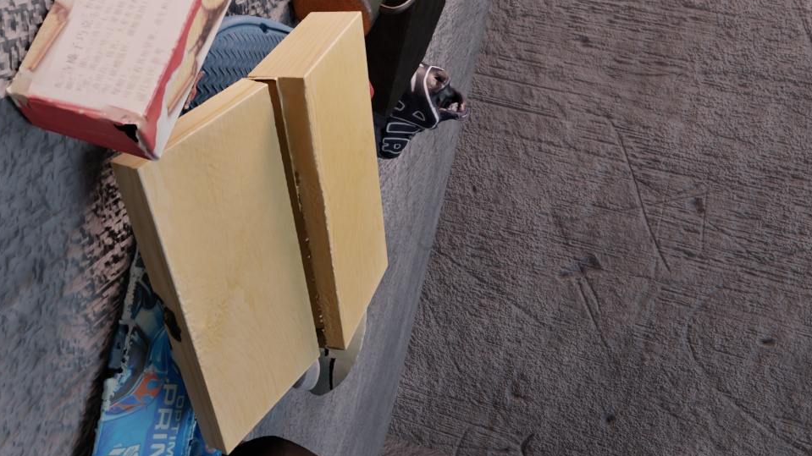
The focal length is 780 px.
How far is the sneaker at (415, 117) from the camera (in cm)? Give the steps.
Edges: (377, 149), (465, 97)
Physical span parallel to the image plane ~ 15.4 cm
Apparent span = sqrt((465 - 377)**2 + (149 - 97)**2) = 102 px
Distance from the camera = focal length * physical span / apparent span = 780 * 15.4 / 102 = 117.8 cm
